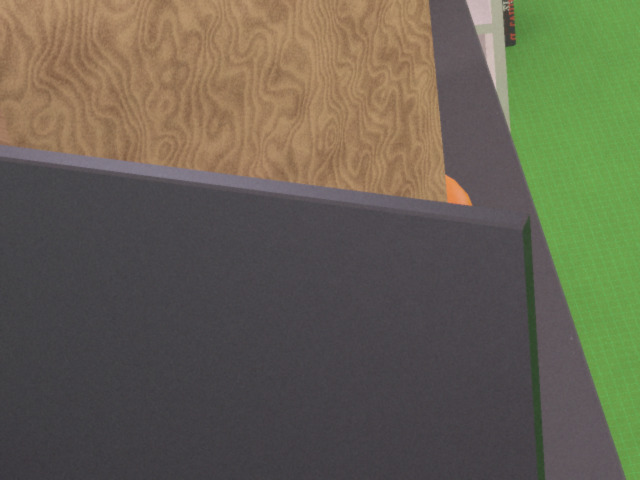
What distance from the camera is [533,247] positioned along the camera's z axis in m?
1.19

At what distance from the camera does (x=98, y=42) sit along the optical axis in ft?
2.42

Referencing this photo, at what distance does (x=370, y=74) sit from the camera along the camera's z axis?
0.93 meters

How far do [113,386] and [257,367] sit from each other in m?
0.06

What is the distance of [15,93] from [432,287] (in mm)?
253

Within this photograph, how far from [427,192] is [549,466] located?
18.0 cm

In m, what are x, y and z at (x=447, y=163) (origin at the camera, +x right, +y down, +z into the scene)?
(0.096, -0.058, 1.279)

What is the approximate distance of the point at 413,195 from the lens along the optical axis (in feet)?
3.29

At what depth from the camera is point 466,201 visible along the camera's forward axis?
1.14 m

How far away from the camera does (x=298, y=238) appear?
1.735 feet

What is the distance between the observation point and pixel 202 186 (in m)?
0.53

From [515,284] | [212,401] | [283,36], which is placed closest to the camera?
[515,284]

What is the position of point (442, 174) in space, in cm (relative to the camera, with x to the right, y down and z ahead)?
(7.4, -3.9, 102.6)

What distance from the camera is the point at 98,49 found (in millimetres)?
737

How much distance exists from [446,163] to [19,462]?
2.207 ft

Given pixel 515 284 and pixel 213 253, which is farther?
pixel 213 253

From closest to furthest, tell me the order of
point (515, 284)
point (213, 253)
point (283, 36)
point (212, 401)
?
point (515, 284) → point (213, 253) → point (212, 401) → point (283, 36)

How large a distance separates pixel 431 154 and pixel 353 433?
450 mm

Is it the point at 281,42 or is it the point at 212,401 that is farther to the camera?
the point at 281,42

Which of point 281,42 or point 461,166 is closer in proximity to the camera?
point 281,42

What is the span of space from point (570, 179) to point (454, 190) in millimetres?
1590

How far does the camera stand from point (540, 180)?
2.70m

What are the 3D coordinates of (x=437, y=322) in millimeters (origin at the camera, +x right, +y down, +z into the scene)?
(37, 26, 529)
